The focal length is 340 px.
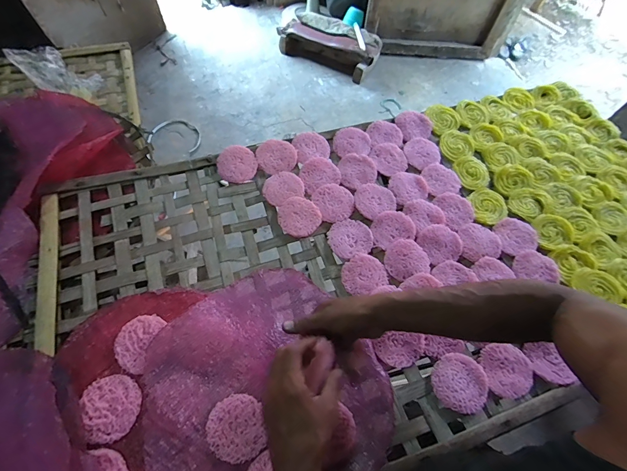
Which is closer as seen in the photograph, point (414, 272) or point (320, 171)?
point (414, 272)

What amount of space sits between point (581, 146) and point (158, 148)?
182.2 cm

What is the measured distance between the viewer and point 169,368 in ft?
1.526

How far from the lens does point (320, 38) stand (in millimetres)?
2066

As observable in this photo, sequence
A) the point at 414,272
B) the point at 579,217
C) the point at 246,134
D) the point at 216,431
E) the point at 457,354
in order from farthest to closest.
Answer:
the point at 246,134 > the point at 579,217 > the point at 414,272 > the point at 457,354 > the point at 216,431

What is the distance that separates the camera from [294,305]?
1.811 feet

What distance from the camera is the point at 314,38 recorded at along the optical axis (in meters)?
2.087

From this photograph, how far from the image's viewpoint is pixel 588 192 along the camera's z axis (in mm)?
658

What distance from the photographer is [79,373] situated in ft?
1.494

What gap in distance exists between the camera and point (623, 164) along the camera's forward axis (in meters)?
0.691

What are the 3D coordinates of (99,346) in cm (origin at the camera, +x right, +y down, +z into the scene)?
(-30.3, 15.7, 47.5)

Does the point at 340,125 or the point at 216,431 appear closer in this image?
the point at 216,431

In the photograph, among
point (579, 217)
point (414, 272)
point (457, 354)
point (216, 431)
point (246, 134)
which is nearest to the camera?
point (216, 431)

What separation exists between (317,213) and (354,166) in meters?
0.128

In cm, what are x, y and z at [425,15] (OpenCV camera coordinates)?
(68.0, -133.5, 204.4)

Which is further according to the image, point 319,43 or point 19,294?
point 319,43

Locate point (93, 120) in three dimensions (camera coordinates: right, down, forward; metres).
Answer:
(-0.457, -0.237, 0.696)

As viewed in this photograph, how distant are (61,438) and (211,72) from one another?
7.148 feet

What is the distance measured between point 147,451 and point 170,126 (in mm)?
1869

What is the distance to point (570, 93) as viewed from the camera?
2.555ft

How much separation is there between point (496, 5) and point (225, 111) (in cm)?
168.8

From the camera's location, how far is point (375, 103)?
2.073 metres

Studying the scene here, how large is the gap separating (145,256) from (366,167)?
0.437 metres
